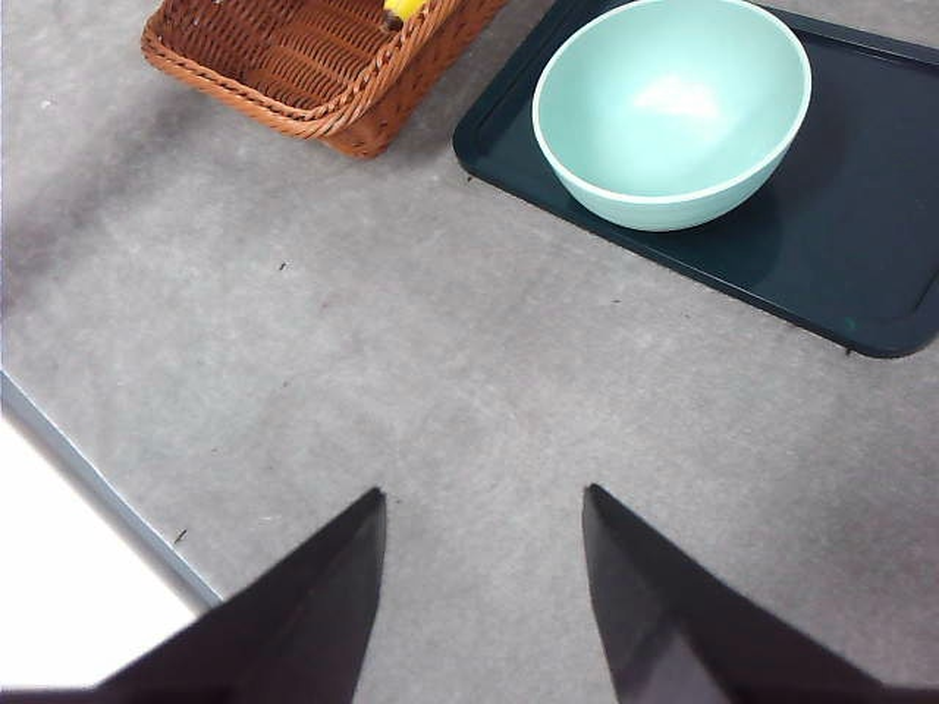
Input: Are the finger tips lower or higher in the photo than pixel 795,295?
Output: The finger tips are lower in the photo.
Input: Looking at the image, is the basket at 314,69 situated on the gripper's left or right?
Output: Left for the basket at 314,69.
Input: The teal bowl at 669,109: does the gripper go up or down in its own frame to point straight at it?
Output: The gripper should go up.
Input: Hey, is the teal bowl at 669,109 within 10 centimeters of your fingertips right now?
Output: No
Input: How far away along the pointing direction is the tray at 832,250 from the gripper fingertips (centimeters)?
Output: The tray at 832,250: 19.6 centimeters.
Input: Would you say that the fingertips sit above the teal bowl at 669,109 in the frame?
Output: No.
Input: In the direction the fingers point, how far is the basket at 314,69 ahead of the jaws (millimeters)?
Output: 376 millimeters along the approach axis.
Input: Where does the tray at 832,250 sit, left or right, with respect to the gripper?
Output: Right.
